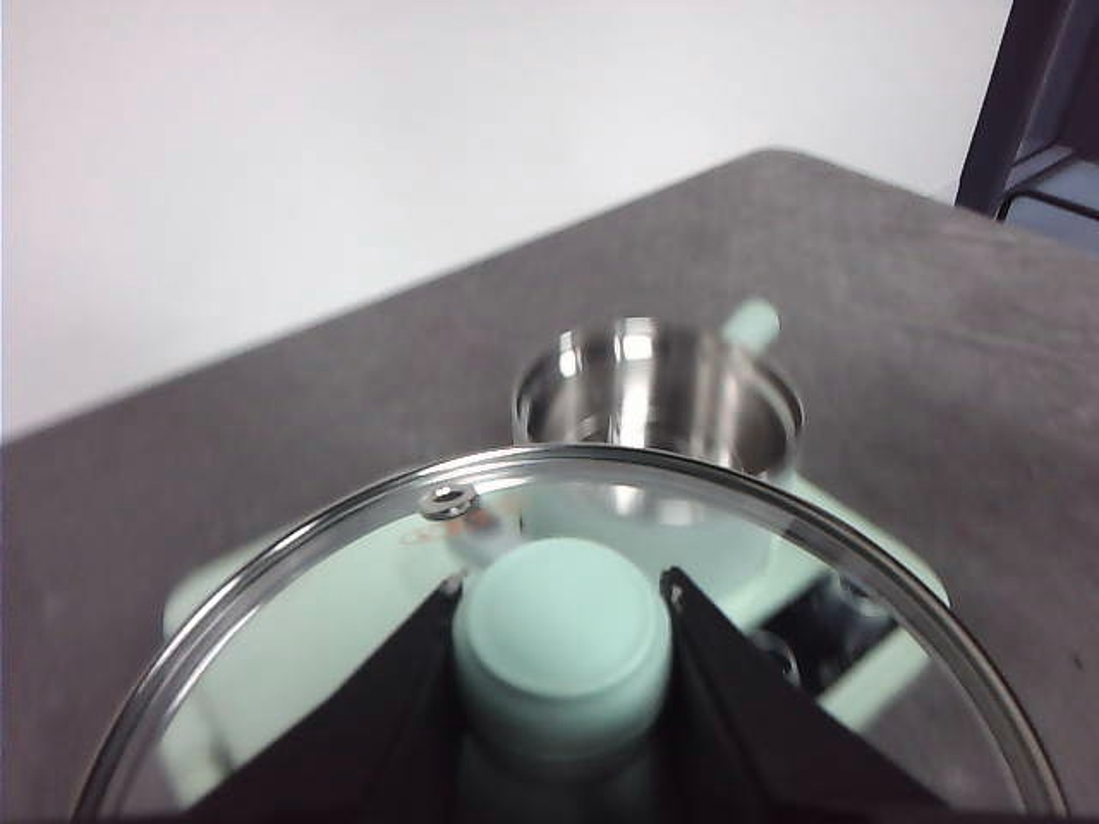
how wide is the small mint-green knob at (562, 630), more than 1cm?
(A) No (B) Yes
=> B
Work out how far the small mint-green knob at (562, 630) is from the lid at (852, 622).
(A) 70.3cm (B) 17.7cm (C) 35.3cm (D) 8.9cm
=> C
